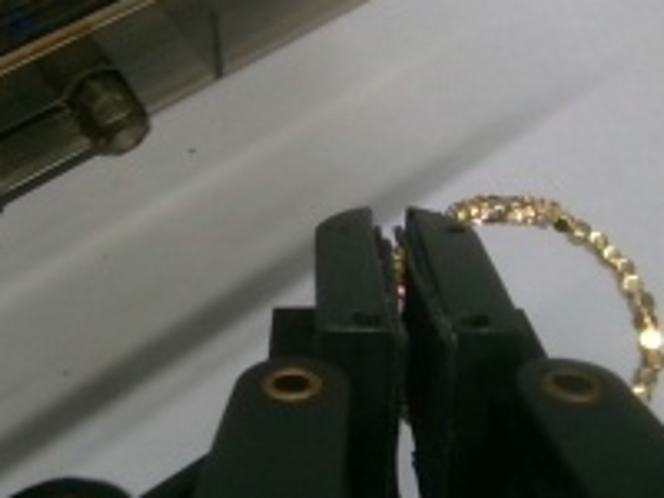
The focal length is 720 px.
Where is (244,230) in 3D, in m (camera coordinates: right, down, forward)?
(-0.024, -0.005, 0.194)

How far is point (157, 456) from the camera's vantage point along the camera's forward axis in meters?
0.167

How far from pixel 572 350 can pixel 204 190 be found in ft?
0.348

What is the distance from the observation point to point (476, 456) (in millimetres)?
80

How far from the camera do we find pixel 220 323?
18.2 centimetres

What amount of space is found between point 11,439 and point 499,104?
0.162 meters

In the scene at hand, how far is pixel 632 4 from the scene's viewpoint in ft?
0.786

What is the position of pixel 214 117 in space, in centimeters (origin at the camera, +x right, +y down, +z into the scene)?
(-3.5, -3.9, 21.0)

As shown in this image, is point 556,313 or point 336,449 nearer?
point 336,449

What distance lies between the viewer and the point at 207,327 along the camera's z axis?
0.595ft

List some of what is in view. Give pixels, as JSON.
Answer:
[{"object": "gold bracelet", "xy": [592, 270]}]

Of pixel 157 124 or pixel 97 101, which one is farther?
pixel 157 124

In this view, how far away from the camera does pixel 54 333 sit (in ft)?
0.585

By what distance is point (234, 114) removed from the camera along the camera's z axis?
0.211 metres

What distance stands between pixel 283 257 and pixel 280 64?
0.066 m

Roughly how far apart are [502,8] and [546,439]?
199 mm

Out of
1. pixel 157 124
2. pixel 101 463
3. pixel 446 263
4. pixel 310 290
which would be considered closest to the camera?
pixel 446 263

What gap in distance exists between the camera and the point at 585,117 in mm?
217
